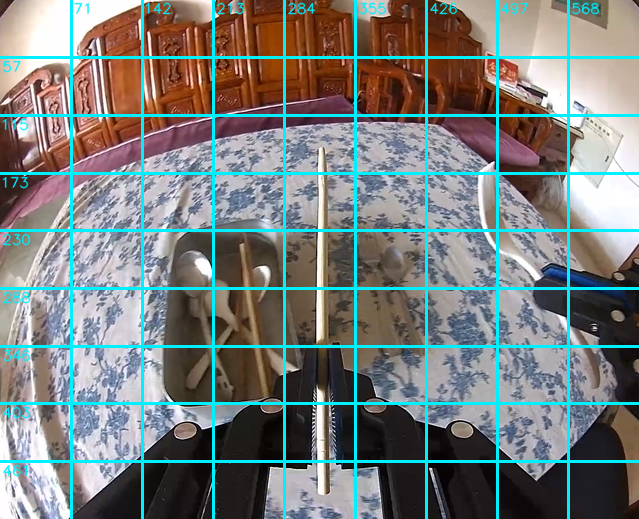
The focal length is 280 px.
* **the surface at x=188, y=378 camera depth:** 0.24m
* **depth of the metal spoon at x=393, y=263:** 0.33m
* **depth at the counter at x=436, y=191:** 0.47m
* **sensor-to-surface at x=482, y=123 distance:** 1.10m
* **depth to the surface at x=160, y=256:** 0.36m
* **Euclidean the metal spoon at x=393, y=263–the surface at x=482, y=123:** 1.25m
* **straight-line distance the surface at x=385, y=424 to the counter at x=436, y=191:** 0.48m
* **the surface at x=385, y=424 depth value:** 0.07m
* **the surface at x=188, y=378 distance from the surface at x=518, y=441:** 0.36m
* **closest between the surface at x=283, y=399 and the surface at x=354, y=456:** The surface at x=354, y=456
